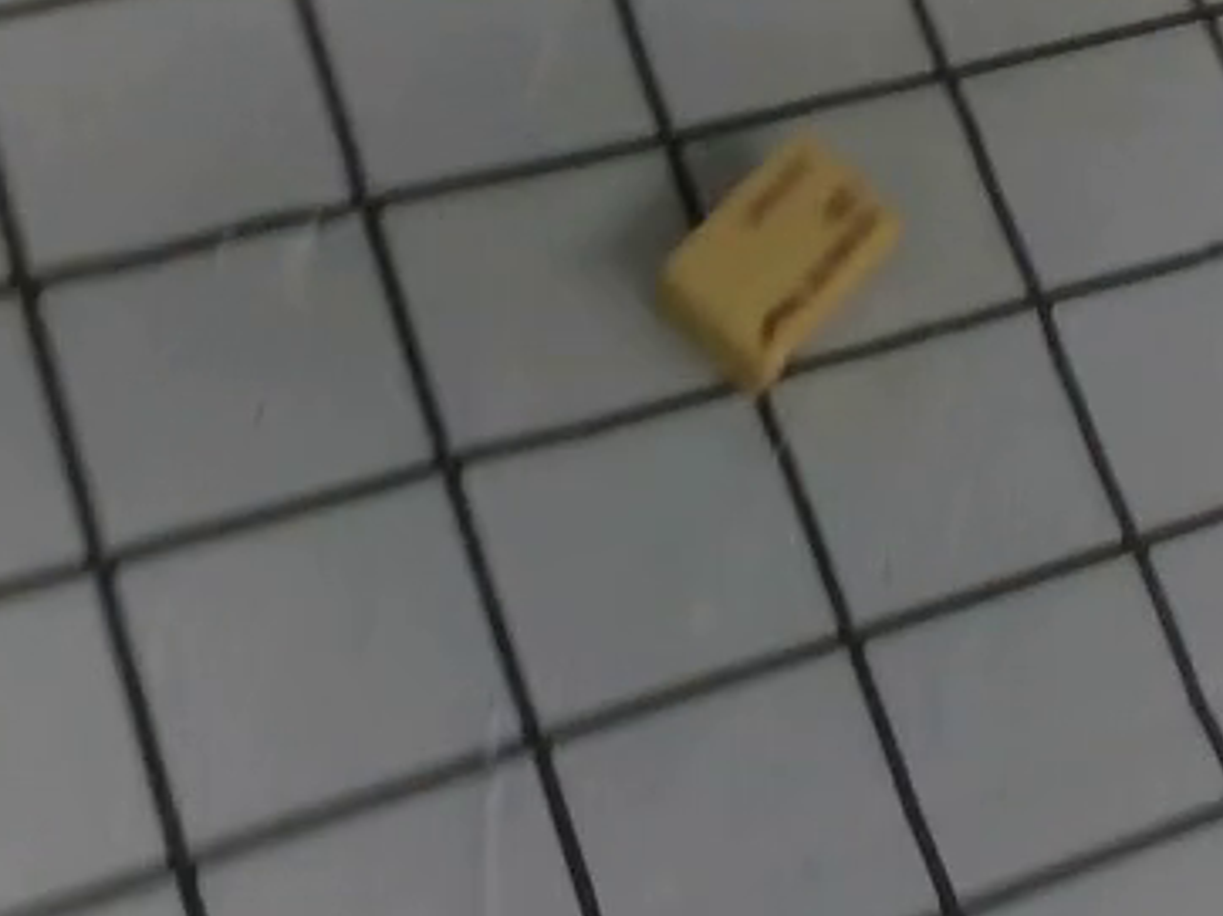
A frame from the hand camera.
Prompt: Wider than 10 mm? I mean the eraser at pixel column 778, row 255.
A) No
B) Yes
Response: B

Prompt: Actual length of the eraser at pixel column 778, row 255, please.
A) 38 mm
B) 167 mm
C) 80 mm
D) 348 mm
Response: A

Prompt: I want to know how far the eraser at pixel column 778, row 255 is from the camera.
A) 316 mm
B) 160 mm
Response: A

